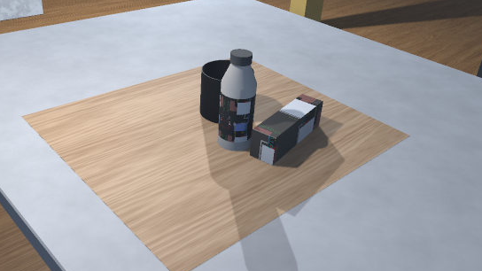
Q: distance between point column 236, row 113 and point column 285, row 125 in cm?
Approximately 7.4 centimeters
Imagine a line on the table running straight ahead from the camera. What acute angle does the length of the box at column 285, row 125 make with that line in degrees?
Approximately 32 degrees
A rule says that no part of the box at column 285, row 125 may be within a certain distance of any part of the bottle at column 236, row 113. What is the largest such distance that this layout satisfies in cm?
Approximately 1.3 centimeters
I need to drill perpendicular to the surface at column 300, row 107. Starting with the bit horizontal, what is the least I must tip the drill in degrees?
Approximately 90 degrees
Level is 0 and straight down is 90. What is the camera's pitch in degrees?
Approximately 32 degrees
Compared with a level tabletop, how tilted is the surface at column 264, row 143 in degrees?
Approximately 90 degrees
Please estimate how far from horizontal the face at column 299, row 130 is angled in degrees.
Approximately 90 degrees
